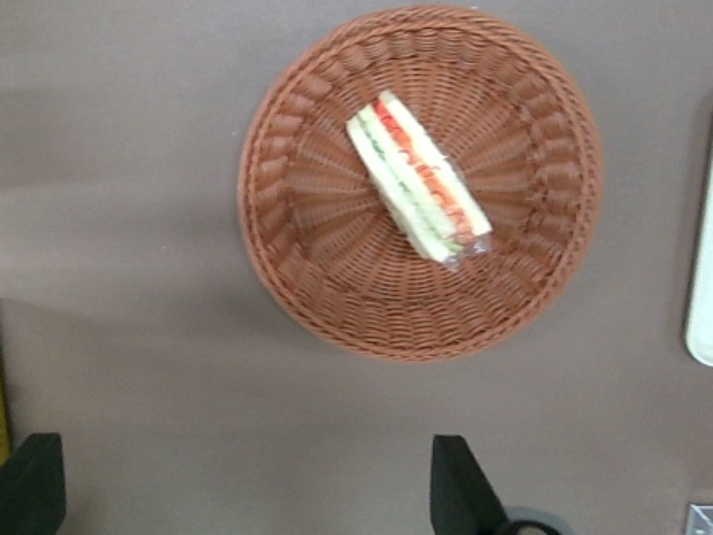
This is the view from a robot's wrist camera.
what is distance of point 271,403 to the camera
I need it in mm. 622 mm
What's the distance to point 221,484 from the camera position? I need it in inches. 25.4 in
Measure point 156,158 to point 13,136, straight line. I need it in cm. 13.1 cm
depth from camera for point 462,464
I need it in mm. 134 mm
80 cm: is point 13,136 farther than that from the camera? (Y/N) N
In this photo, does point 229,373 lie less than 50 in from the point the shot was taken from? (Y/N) Y
